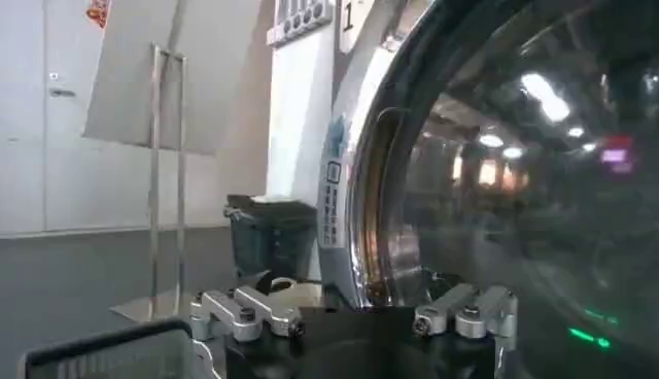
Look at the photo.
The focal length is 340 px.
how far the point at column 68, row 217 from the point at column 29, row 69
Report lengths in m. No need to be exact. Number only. 1.12
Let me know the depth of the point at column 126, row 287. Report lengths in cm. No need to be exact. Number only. 167
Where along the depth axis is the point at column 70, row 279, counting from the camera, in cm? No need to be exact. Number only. 171
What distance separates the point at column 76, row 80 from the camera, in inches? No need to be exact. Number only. 103
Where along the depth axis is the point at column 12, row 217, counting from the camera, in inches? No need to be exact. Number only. 97
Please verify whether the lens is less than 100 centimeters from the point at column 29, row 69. No
